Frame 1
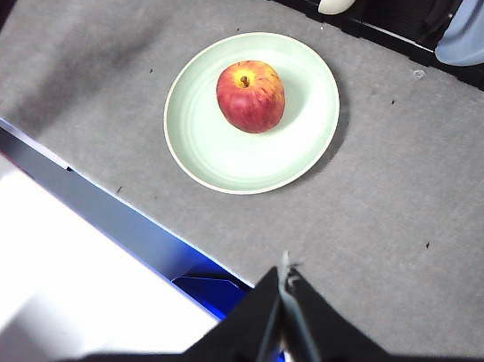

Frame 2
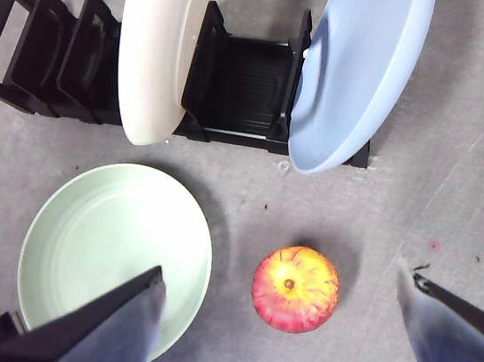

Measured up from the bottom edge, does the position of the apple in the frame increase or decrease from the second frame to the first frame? increase
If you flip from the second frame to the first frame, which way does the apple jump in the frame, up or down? up
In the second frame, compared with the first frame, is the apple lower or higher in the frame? lower
